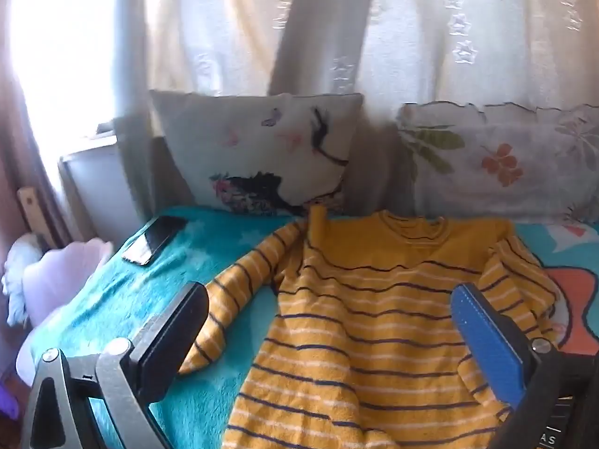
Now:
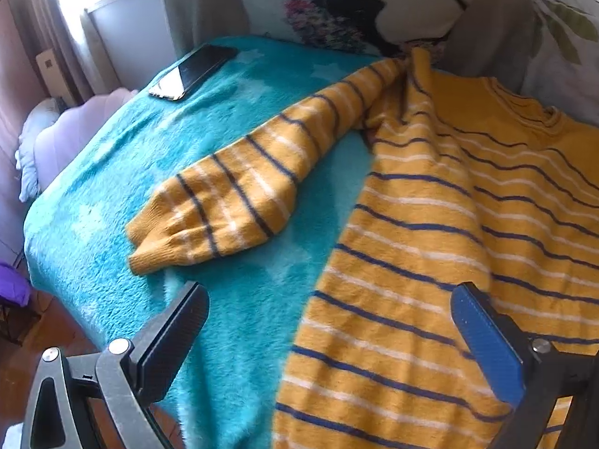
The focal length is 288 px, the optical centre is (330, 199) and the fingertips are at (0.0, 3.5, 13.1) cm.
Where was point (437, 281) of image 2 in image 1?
[314, 380]
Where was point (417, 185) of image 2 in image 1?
[298, 321]
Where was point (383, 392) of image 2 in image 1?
out of view
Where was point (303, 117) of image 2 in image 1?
[226, 282]
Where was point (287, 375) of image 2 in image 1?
[224, 442]
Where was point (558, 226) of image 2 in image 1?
[435, 321]
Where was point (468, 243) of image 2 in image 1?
[329, 353]
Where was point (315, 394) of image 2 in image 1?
out of view
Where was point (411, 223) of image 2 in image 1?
[297, 345]
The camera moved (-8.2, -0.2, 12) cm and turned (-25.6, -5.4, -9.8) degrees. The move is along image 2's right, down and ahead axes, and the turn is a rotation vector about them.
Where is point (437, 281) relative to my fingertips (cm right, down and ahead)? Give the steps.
Same point in image 1: (314, 380)
Lens distortion: too large to triangulate
Estimated depth ≈ 18.0 cm
Right of the camera ≈ 7.3 cm
Down from the camera ≈ 5.6 cm
From the fingertips = (right, down, depth) − fingertips = (7.3, 5.6, 18.0) − (0.0, 3.5, 13.1) = (7.3, 2.1, 4.9) cm
Would the fingertips close on that exact spot? no
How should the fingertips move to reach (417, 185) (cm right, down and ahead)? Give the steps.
Same point in image 1: (298, 321)
Lens distortion: too large to triangulate
Estimated depth ≈ 21.7 cm
Right of the camera ≈ 6.8 cm
Down from the camera ≈ -1.1 cm
From the fingertips = (right, down, depth) − fingertips = (6.8, -1.1, 21.7) − (0.0, 3.5, 13.1) = (6.8, -4.6, 8.6) cm
Would the fingertips close on that exact spot? no
